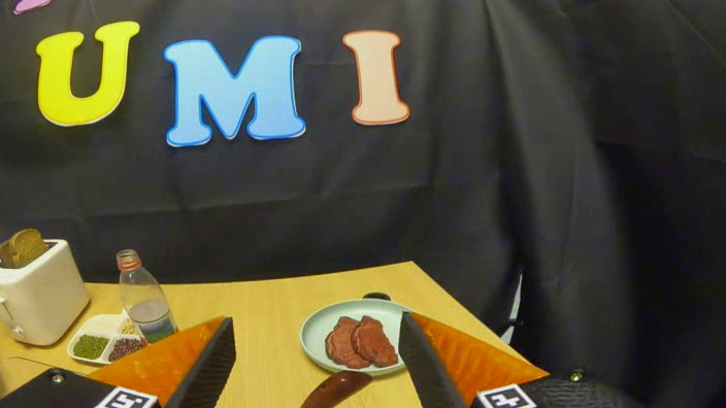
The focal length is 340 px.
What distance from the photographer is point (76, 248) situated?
2.075 ft

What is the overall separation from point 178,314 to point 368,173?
0.564 meters

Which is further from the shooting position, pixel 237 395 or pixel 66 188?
pixel 66 188

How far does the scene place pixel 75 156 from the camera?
0.598m

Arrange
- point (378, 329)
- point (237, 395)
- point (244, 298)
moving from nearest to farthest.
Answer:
point (237, 395) → point (378, 329) → point (244, 298)

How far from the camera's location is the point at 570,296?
67.3 cm

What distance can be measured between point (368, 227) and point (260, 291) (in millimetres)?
330

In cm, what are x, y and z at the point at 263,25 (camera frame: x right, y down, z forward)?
(-23.6, -50.7, 68.7)

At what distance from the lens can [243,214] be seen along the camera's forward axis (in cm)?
75.8

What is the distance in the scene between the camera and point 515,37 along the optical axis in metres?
0.759

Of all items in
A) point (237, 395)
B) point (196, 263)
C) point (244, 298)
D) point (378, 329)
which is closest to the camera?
point (237, 395)

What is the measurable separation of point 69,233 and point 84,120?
13.80 inches

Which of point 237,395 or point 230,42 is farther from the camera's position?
point 230,42

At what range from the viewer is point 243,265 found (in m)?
0.778

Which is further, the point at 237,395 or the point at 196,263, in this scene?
the point at 196,263

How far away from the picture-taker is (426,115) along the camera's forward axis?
830mm

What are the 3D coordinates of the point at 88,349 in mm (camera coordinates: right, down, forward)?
(-426, 287, 344)

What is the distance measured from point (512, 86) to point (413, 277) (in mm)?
625

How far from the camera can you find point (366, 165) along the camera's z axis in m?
0.812

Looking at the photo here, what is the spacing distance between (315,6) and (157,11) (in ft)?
1.401

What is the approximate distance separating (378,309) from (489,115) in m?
0.649

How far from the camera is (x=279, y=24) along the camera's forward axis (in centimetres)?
69.8

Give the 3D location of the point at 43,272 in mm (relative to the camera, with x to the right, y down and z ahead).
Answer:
(-526, 150, 348)
